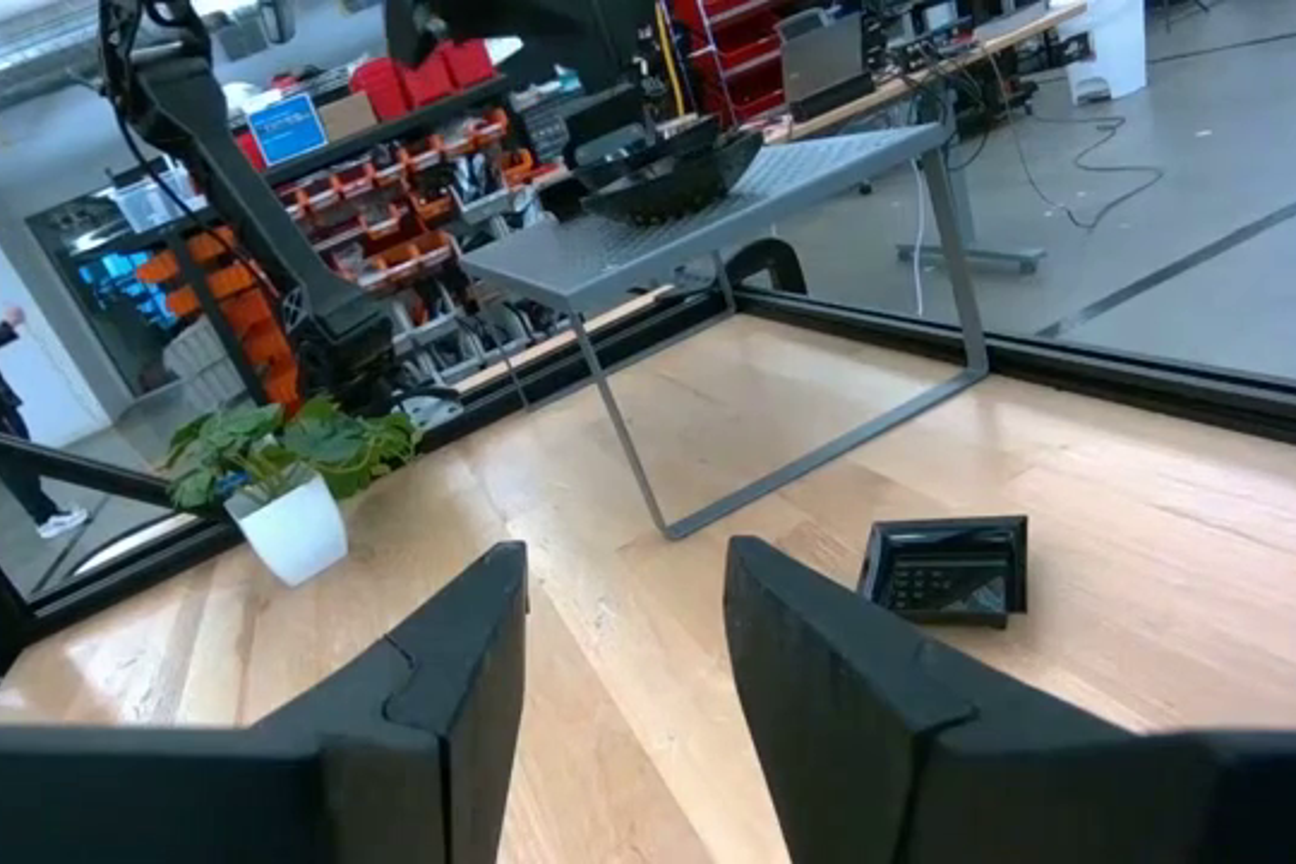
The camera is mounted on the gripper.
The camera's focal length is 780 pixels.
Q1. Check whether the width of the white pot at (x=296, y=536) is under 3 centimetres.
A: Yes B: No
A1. B: No

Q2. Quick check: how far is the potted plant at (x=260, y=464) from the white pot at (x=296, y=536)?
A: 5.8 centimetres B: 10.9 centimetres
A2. A: 5.8 centimetres

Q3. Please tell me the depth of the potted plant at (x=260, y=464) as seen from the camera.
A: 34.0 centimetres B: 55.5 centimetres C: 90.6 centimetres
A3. B: 55.5 centimetres

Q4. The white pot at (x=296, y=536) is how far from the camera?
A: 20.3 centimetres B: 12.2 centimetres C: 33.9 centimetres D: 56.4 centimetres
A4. D: 56.4 centimetres

